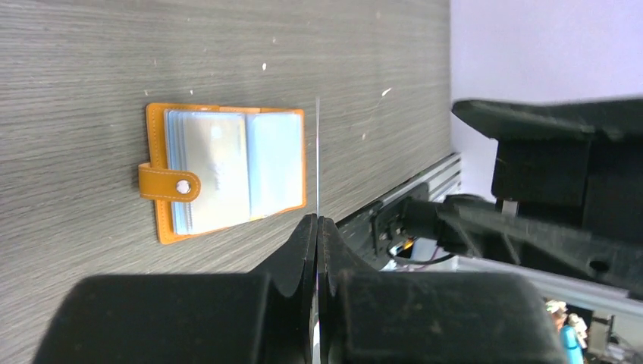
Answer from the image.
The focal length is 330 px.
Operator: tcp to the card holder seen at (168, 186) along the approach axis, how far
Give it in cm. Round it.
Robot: 6
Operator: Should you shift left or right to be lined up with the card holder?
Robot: left
